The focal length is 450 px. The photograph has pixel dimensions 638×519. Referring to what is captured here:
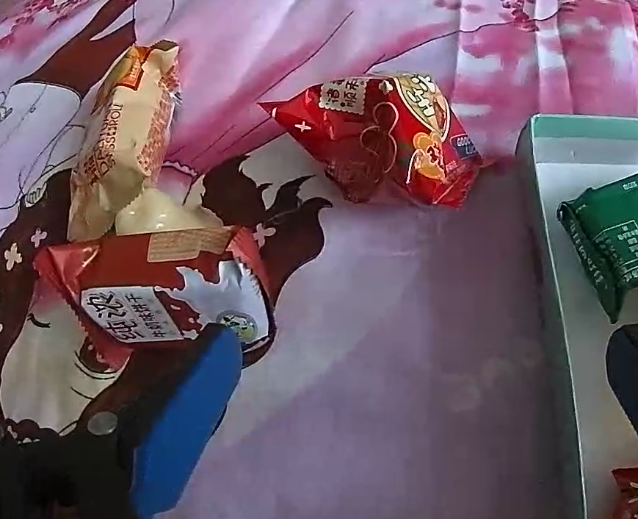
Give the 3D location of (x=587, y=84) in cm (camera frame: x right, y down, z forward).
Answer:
(14.2, -9.3, 19.8)

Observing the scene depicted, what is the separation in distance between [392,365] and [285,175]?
9.6 cm

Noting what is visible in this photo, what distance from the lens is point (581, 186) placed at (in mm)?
172

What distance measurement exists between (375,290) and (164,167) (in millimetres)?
121

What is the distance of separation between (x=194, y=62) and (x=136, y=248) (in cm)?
14.1

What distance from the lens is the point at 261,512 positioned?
14.3 centimetres

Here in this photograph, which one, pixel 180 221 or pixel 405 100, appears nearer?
pixel 405 100

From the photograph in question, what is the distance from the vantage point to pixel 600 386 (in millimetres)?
137

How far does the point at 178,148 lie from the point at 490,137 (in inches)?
6.05

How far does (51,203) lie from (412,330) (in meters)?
0.19

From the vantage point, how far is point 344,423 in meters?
0.15

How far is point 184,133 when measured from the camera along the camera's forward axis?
220 mm

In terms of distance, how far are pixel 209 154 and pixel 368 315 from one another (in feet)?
0.36

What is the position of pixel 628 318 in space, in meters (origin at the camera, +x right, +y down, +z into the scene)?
(0.117, 0.027, 0.144)

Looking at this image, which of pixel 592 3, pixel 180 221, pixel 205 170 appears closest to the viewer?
pixel 180 221

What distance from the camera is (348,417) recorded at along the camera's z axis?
153 millimetres

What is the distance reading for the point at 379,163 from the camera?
0.512ft

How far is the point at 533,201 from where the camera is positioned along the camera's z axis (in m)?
0.16

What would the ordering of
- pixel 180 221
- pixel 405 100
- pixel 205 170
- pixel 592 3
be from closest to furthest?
pixel 405 100, pixel 180 221, pixel 205 170, pixel 592 3

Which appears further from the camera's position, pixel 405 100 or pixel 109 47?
pixel 109 47

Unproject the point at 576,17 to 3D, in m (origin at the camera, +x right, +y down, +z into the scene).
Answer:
(0.162, -0.156, 0.226)

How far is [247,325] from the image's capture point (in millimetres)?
155

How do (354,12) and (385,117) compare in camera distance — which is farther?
(354,12)
